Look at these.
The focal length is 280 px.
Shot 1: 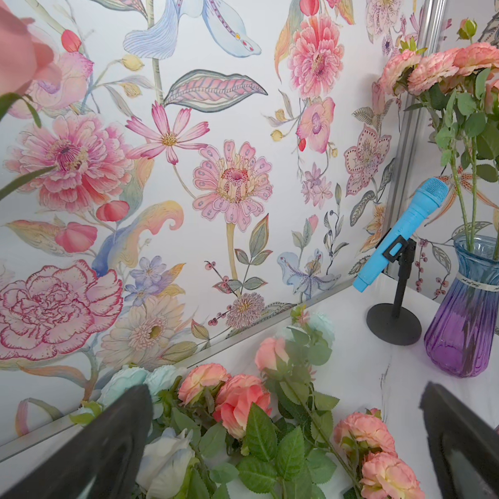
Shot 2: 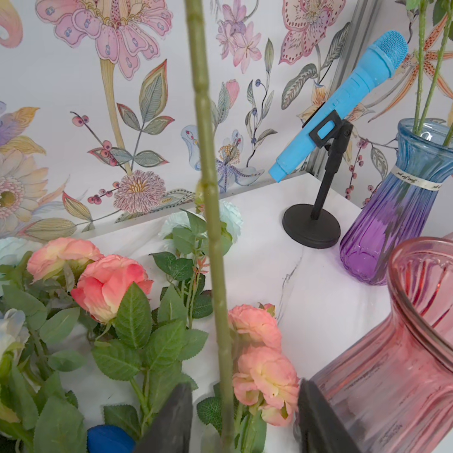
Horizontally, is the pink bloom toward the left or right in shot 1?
left
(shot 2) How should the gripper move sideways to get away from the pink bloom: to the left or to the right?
right
